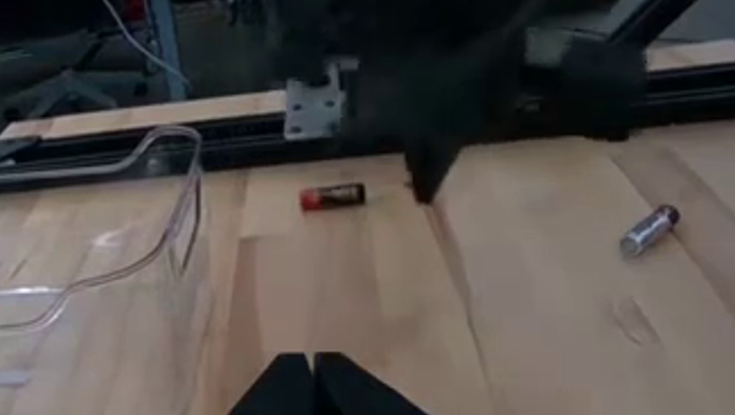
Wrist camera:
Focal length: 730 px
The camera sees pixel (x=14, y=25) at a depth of 3.210 meters.
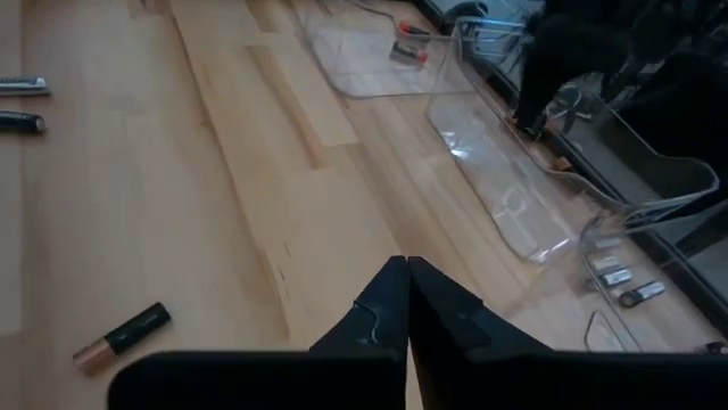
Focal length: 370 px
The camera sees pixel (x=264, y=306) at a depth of 0.253 meters.
